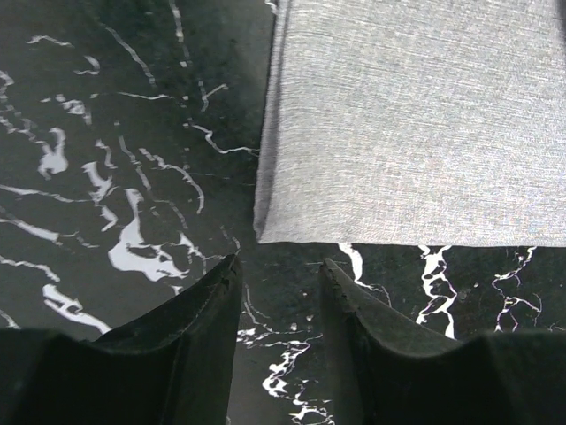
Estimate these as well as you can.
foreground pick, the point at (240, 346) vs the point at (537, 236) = The point at (537, 236).
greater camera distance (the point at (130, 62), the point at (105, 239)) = The point at (105, 239).
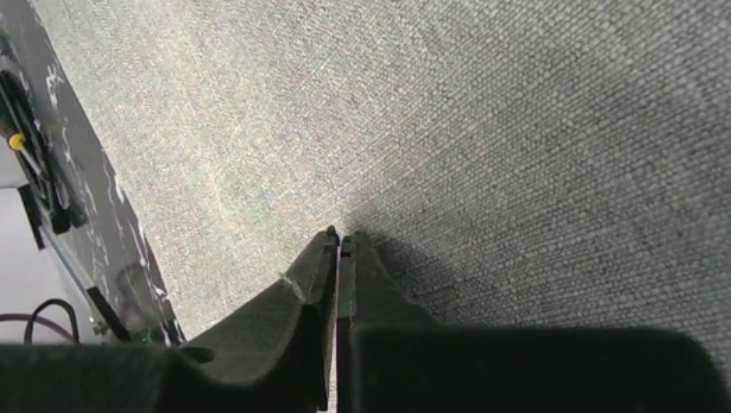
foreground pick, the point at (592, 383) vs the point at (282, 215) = The point at (592, 383).
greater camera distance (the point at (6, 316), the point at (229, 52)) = The point at (6, 316).
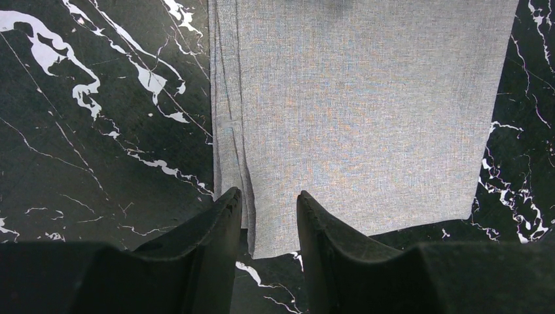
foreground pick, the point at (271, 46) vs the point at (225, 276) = The point at (225, 276).
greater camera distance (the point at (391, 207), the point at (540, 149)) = The point at (540, 149).
